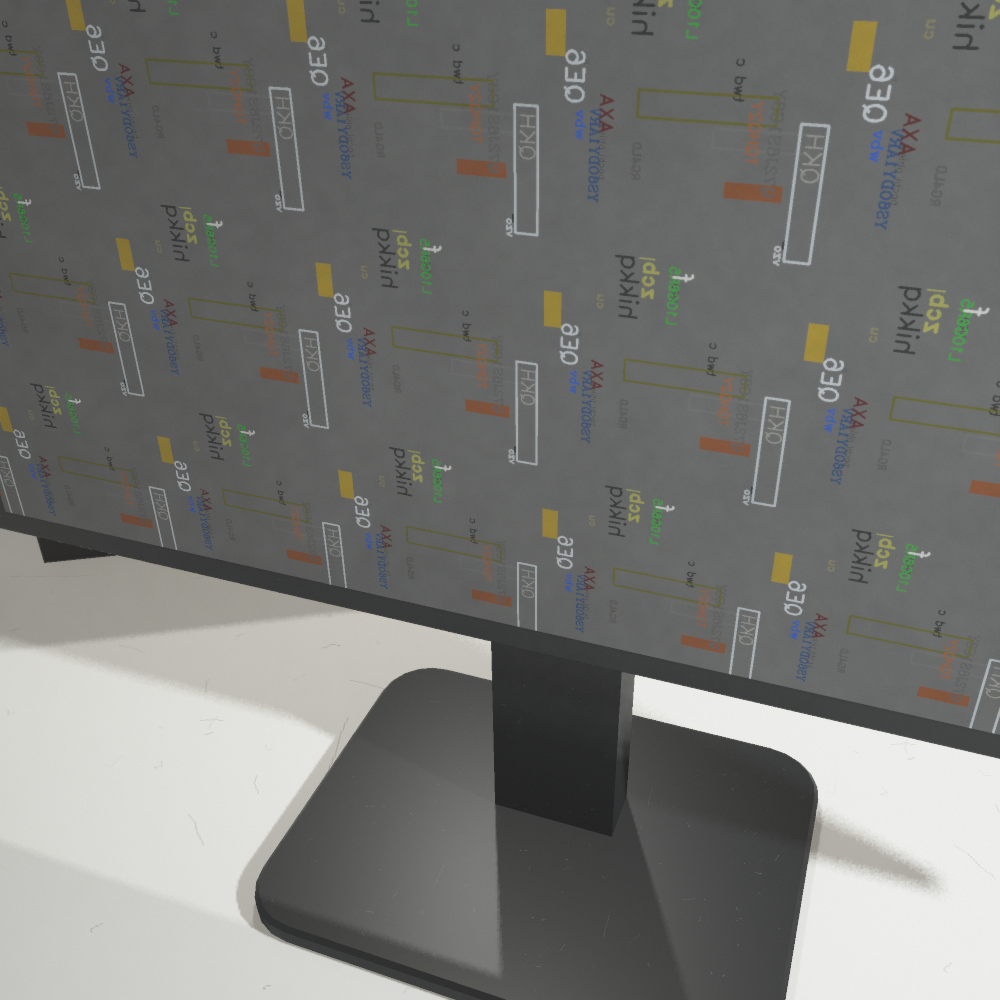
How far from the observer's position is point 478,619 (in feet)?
1.391

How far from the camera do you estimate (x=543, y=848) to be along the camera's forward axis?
1.543ft

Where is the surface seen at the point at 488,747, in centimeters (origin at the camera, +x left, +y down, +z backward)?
(0.6, 12.0, -52.2)

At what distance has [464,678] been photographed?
0.564 metres

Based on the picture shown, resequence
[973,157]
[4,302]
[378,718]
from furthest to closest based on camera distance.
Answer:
[378,718] > [4,302] > [973,157]

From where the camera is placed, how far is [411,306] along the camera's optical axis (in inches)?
14.23

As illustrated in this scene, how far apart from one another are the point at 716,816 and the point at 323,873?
175 mm

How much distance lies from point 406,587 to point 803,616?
0.153 meters

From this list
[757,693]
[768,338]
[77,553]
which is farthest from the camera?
[77,553]

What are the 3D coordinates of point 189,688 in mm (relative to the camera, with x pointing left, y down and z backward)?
(165, 100, -575)

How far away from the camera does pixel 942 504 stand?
0.330 metres

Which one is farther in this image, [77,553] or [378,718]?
[77,553]

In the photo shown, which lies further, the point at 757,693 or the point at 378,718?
the point at 378,718

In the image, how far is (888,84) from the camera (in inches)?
10.92

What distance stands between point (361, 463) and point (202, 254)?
3.67 inches

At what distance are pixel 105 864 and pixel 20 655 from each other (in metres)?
0.170

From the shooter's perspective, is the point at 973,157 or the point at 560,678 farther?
the point at 560,678

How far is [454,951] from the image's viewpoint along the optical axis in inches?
16.86

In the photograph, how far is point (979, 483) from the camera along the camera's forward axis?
0.323m

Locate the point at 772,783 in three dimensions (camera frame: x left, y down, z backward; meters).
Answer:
(-0.126, 0.131, -0.500)

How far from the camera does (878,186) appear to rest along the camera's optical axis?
291 mm
